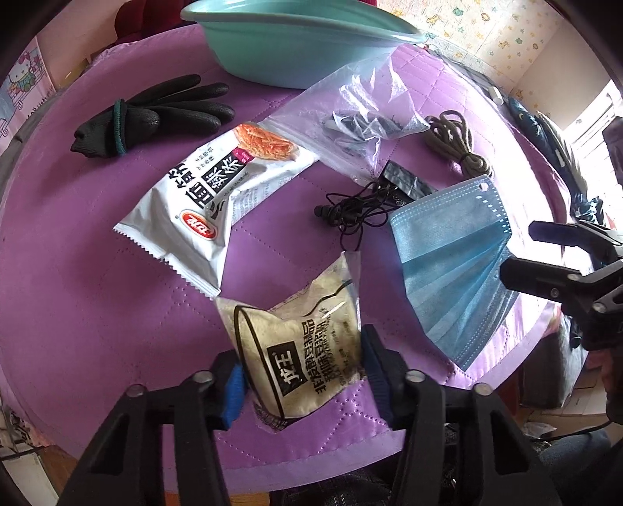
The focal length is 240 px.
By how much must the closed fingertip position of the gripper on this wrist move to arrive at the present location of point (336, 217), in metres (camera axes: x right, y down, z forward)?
(0.019, -0.069, 0.024)

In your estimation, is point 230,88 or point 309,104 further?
point 230,88

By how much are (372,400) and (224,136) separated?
0.191 meters

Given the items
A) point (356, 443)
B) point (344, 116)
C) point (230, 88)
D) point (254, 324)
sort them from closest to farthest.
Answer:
point (254, 324) < point (356, 443) < point (344, 116) < point (230, 88)

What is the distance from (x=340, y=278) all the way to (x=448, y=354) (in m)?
0.103

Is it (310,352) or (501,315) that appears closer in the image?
(310,352)

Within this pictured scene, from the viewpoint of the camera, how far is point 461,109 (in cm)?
24.2

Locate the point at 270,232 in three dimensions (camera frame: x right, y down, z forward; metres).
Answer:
(-0.023, -0.023, 0.149)

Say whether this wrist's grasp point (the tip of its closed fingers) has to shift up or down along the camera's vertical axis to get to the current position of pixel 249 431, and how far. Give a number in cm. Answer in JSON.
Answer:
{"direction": "down", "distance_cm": 5.9}

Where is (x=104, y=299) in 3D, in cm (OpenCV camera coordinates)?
(-13.6, 2.0, 11.7)

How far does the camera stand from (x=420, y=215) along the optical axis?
135 mm

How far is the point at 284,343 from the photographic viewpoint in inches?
3.78

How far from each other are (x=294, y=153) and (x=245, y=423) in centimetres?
17.2

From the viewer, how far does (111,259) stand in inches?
4.92

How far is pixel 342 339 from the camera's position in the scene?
0.105 meters

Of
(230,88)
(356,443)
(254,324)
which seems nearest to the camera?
(254,324)

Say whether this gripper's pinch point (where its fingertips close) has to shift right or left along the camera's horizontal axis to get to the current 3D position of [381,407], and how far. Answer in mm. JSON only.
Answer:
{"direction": "right", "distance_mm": 28}

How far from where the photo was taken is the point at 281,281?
141 mm

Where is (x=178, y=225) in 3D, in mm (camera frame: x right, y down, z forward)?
(-63, -21, 104)

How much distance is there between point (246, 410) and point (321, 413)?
44 mm

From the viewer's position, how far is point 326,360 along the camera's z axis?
0.332 ft

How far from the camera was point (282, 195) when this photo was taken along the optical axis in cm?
15.8

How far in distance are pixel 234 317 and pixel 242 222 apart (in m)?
0.076

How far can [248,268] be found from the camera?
140 mm

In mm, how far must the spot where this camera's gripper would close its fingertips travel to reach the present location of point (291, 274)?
36

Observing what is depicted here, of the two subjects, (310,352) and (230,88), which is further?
(230,88)

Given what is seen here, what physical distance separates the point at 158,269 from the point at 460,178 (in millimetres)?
268
